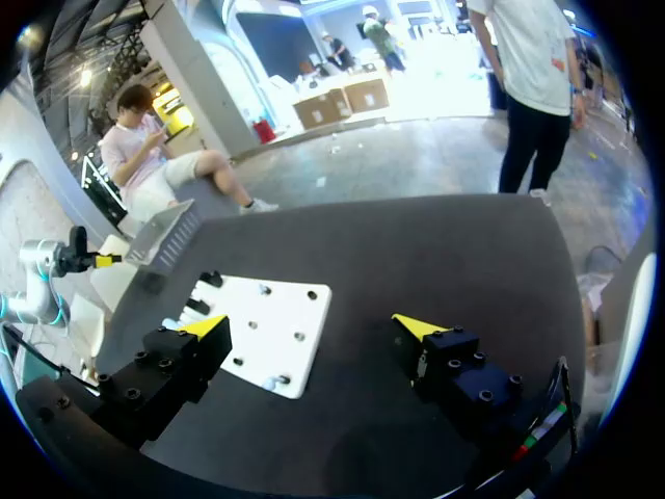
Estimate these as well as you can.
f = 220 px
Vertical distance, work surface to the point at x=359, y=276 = 0.0 cm
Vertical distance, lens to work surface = 25.5 cm
